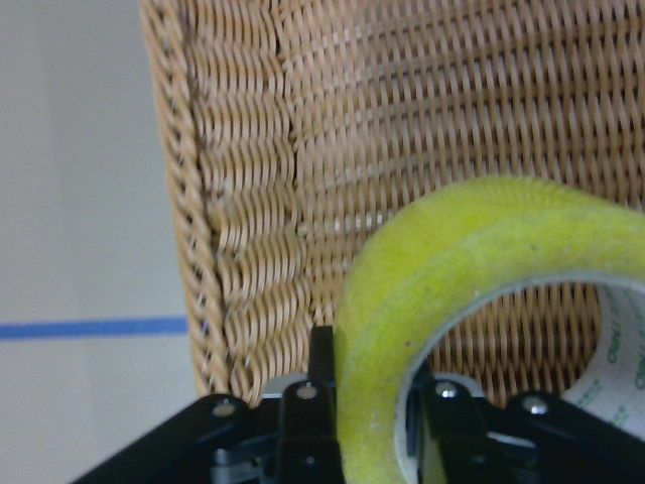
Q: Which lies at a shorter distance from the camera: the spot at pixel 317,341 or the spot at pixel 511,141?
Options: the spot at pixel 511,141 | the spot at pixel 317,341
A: the spot at pixel 317,341
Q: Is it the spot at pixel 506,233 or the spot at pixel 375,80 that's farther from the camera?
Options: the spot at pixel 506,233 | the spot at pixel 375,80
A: the spot at pixel 375,80
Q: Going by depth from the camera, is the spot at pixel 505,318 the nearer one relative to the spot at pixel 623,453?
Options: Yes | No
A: No
